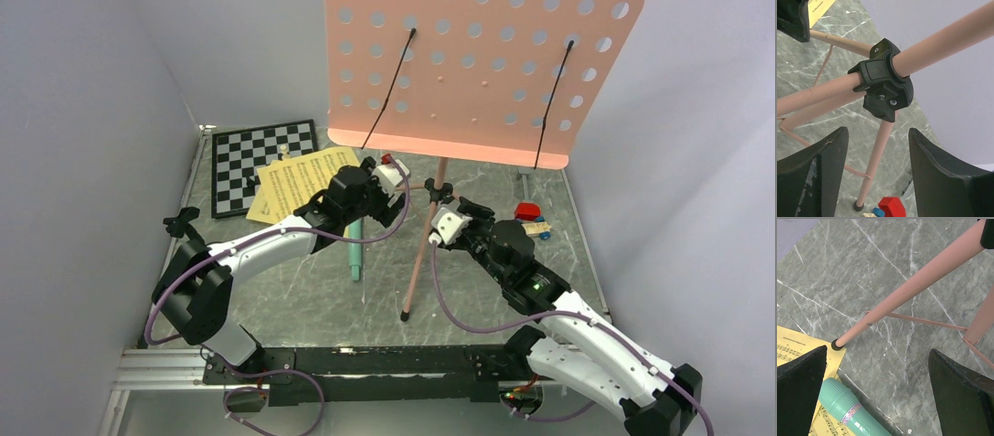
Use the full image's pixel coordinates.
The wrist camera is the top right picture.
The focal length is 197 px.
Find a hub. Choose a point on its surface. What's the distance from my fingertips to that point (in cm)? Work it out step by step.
Where the fingertips would meet: pixel (877, 132), depth ≈ 14.9 cm
Hub: pixel (883, 78), depth ≈ 15.3 cm
Ahead = object depth - fingertip depth = 15.3 - 14.9 = 0.4 cm
Right of the fingertips ≈ 0.5 cm
Down from the fingertips ≈ -4.1 cm
Distance = sqrt(ahead^2 + right^2 + down^2) = sqrt(0.4^2 + 0.5^2 + (-4.1)^2) = 4.1 cm
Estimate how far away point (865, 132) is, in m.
0.471
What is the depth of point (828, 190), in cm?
9.9
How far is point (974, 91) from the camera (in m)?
0.584
